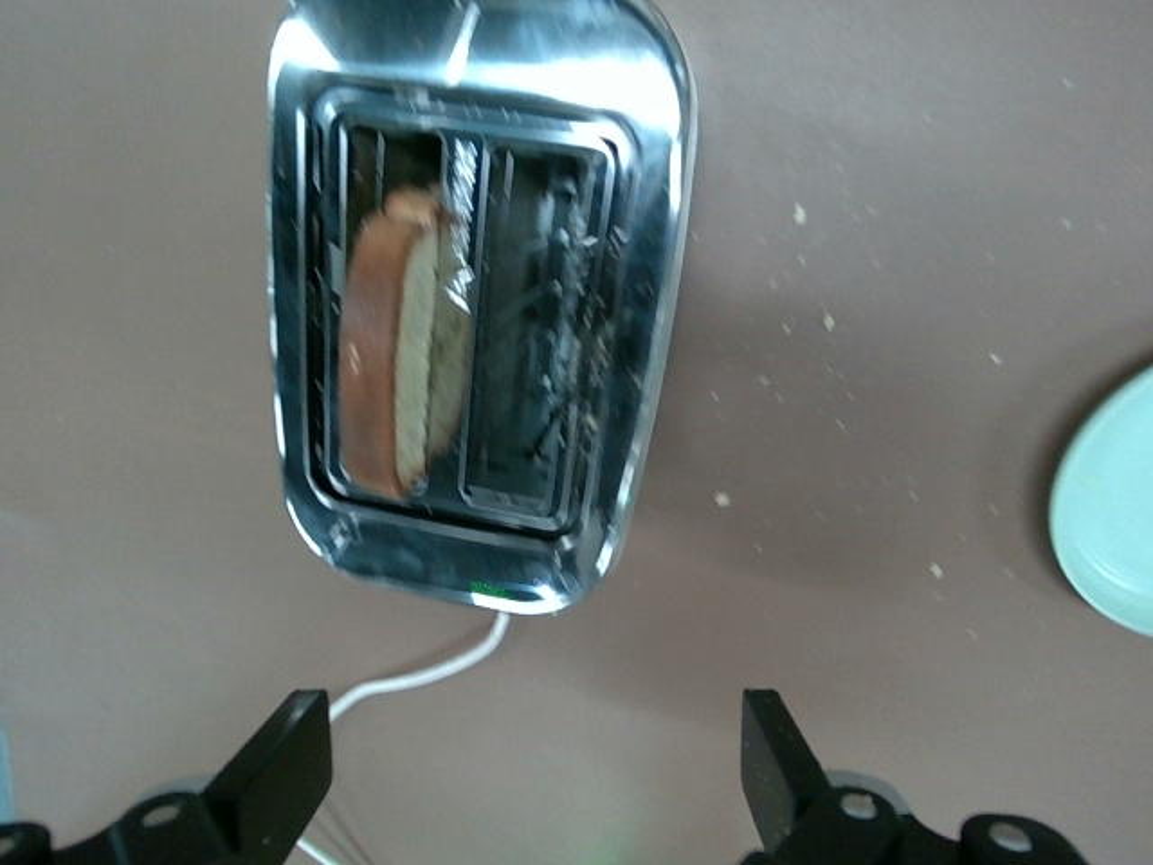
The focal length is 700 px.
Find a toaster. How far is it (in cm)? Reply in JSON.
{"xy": [631, 273], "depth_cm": 24.4}
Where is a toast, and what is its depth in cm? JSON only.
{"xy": [388, 350], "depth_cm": 22.0}
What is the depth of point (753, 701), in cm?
14.5
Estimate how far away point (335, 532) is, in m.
0.30
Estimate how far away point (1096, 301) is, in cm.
39.2
